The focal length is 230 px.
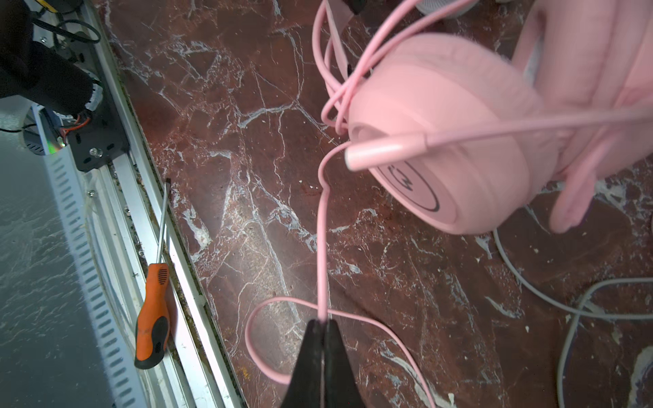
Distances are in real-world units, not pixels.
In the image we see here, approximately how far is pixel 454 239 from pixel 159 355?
34.2cm

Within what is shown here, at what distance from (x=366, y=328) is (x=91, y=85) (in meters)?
0.452

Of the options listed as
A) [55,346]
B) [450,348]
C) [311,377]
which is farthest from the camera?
[55,346]

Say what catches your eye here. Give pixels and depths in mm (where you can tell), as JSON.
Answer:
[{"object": "pink cable", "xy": [321, 247]}, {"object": "orange screwdriver", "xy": [151, 310], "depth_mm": 252}]

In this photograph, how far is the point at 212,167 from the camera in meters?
0.297

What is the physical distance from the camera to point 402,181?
0.130 m

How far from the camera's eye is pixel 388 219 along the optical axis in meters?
0.264

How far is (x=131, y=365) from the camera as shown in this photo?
0.872 feet

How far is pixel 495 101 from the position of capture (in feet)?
0.267

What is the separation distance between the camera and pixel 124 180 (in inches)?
12.07

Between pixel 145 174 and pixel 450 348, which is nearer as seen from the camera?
pixel 450 348

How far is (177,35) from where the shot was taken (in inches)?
13.19

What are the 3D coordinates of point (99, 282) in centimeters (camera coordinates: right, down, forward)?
(-27.3, 9.6, 28.3)

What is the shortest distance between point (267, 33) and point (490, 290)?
405 mm

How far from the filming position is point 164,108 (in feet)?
1.045

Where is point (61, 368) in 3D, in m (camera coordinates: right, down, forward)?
(-0.306, 0.188, 0.271)

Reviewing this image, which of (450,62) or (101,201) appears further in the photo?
(101,201)

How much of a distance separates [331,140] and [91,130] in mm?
325
